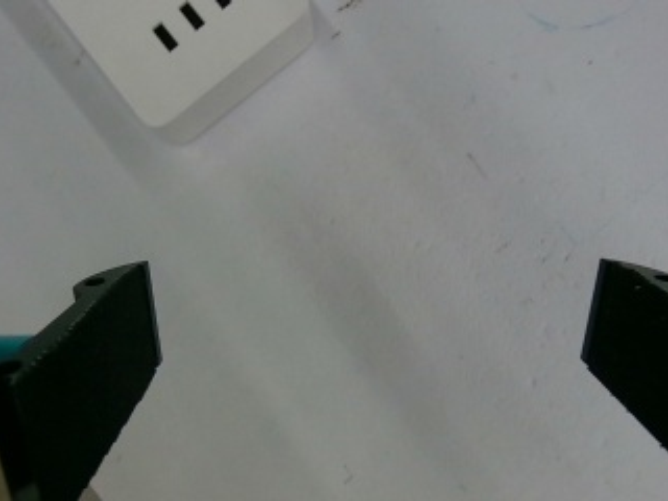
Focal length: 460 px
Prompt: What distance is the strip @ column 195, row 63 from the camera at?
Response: 7.3 inches

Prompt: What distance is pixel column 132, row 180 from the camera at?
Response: 8.4 inches

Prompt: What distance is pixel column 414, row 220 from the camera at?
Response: 8.4 inches

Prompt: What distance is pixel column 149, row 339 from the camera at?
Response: 3.8 inches

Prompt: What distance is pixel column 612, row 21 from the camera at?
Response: 8.4 inches

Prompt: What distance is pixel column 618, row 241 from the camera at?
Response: 8.4 inches

